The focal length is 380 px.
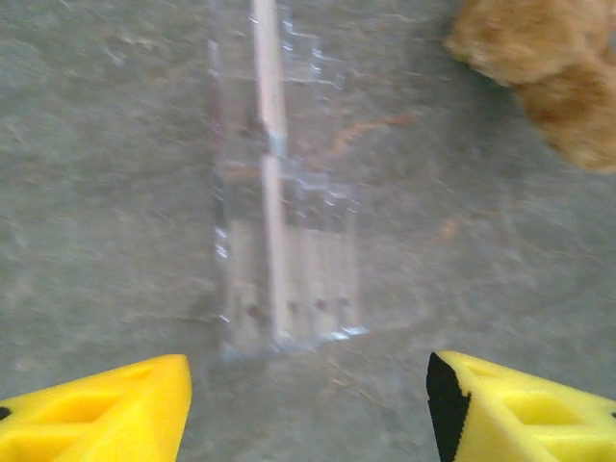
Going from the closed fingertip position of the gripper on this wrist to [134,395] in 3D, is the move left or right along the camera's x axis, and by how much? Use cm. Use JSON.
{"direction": "left", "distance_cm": 3.3}

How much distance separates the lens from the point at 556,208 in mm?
343

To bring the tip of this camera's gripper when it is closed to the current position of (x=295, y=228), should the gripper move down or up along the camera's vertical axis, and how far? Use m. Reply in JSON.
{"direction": "up", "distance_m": 0.037}

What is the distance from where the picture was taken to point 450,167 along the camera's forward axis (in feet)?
1.063

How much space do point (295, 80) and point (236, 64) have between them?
4.8 cm

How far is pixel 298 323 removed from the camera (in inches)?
10.47

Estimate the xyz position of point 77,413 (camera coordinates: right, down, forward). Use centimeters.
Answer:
(-4.4, 3.5, 7.3)

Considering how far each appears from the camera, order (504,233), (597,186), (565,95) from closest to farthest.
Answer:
(565,95) → (504,233) → (597,186)

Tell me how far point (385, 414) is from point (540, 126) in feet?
0.792

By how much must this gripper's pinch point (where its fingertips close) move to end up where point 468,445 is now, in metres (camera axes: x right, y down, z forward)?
(0.030, 0.006, -0.022)

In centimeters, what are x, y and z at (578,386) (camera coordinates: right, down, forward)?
(22.8, 12.8, 31.0)

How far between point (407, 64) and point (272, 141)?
0.490 feet

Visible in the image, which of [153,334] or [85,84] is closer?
[153,334]

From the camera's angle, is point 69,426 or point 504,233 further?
point 504,233

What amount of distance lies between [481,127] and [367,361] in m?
0.231

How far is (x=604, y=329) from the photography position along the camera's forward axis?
328 millimetres

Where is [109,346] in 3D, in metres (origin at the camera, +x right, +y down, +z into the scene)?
(-0.121, 0.072, 0.235)

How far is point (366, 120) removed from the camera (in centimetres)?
31.3

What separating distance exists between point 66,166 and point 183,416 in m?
0.226

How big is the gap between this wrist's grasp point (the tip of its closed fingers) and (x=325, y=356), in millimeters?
181

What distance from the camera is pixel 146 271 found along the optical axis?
0.817ft

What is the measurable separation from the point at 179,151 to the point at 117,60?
0.269 feet

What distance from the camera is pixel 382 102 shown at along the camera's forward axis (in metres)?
0.321

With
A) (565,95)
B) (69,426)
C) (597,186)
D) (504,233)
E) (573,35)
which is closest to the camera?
(69,426)

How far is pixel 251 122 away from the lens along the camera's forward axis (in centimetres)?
28.9

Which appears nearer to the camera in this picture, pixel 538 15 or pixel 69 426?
pixel 69 426

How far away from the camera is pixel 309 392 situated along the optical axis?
0.847ft
